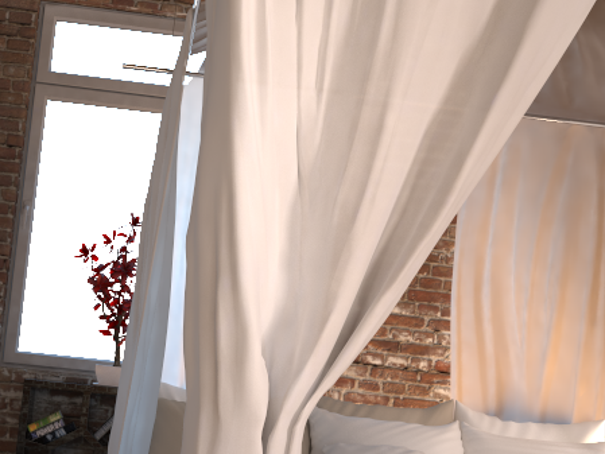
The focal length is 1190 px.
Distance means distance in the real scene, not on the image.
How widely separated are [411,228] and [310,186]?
0.22m

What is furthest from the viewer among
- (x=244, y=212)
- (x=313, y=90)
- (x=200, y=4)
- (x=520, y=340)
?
(x=520, y=340)

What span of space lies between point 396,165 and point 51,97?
12.5 ft

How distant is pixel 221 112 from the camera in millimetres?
2289

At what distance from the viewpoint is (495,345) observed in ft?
15.1

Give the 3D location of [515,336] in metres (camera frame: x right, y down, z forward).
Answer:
(0.82, 0.42, 4.59)

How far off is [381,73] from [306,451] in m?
2.22

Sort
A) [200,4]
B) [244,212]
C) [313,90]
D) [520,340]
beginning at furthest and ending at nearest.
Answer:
[520,340] > [200,4] > [313,90] > [244,212]

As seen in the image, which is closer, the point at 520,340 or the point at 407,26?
the point at 407,26

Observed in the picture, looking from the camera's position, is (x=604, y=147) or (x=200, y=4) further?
(x=604, y=147)

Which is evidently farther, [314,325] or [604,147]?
[604,147]

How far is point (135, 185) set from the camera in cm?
585

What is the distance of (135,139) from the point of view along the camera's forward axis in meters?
5.88

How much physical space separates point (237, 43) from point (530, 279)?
2.68m

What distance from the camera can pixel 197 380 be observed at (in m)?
2.30

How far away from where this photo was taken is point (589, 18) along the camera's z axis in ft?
13.7

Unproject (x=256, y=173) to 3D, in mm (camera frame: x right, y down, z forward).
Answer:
(-87, -101, 2248)

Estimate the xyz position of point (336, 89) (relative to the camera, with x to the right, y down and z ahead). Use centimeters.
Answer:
(6, -27, 237)

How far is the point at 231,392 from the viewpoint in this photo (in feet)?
7.30

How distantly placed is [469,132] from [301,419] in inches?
25.4

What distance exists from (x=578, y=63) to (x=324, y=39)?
228 centimetres

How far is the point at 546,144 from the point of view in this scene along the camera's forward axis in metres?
4.73

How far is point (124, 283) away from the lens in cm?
540
